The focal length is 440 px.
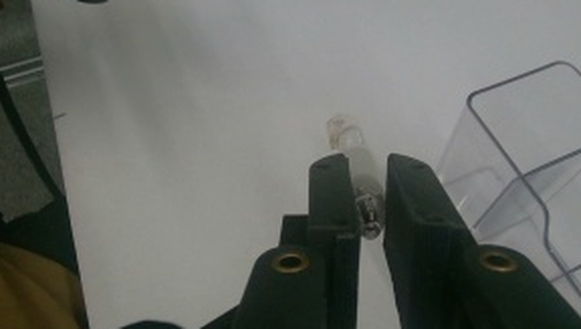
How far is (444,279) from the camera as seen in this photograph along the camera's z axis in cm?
7.4

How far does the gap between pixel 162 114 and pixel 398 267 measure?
27.2 cm

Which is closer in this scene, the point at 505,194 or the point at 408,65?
the point at 505,194

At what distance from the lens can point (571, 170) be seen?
0.207m

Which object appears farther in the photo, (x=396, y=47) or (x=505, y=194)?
(x=396, y=47)

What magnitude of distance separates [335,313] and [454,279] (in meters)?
0.021

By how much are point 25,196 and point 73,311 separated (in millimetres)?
905

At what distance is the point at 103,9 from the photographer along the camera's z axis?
37.9 centimetres

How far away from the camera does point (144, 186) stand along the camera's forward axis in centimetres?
29.5

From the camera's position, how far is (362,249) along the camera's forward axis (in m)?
0.269

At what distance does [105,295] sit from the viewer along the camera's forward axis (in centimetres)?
26.1

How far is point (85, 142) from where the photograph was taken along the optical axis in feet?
1.030

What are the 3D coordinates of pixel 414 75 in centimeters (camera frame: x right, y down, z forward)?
(9.6, -6.9, 33.4)

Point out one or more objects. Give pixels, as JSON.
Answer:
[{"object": "pen", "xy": [350, 138]}]

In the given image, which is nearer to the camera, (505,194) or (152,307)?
(505,194)

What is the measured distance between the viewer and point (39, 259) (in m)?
0.350

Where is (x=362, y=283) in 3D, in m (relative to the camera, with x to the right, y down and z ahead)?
(0.043, 0.070, 0.258)

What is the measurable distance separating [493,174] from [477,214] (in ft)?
0.117
